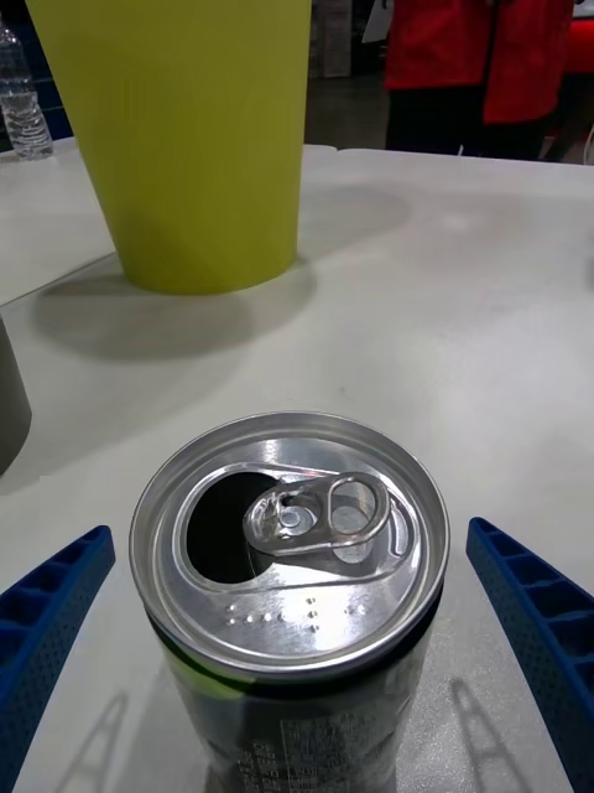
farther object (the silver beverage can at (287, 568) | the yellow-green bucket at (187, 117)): the yellow-green bucket
